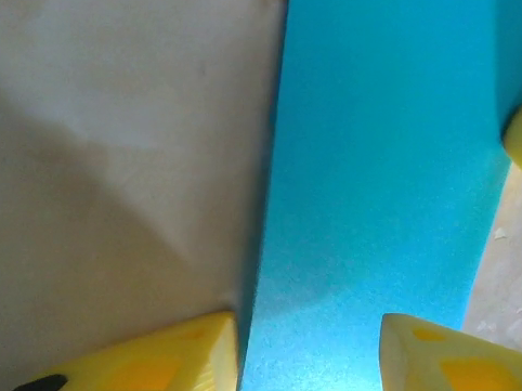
> the move, not forward, that aims the claw at the blue sheet @ (378, 184)?
right by 1.7 centimetres, up by 2.5 centimetres
> Report the depth value at the blue sheet @ (378, 184).
10.3 centimetres
